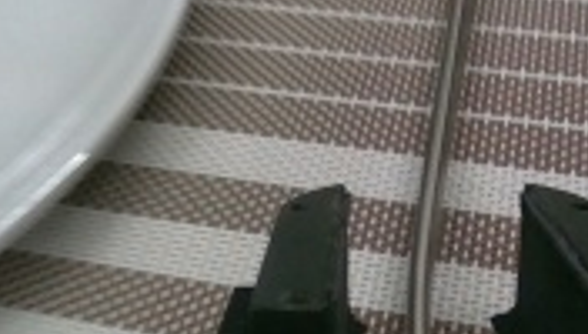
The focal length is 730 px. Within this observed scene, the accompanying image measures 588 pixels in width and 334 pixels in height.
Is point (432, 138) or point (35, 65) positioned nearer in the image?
point (432, 138)

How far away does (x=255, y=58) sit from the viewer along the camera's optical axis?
0.539 feet

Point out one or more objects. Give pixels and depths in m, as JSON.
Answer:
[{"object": "thin metal utensil handle", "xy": [446, 91], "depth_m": 0.148}]

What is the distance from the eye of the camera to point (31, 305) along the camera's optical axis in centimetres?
13.4

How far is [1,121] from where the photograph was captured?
0.518 feet

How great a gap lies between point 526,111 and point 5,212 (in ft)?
0.323

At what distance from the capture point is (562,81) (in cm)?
14.8

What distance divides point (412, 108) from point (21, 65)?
0.086 m

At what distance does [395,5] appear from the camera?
16.8 cm

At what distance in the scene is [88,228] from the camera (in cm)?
14.3

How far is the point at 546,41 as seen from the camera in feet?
0.509

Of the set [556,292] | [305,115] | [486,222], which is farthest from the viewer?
[305,115]

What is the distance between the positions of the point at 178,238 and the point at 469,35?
7.7cm

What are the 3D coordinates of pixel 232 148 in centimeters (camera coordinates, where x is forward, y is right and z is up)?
(15.0, -1.2, 0.4)

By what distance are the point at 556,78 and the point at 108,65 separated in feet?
0.295

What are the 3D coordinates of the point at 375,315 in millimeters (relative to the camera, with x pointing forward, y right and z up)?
(123, 14, -26)

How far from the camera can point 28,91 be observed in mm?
162

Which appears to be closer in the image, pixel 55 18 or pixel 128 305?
pixel 128 305
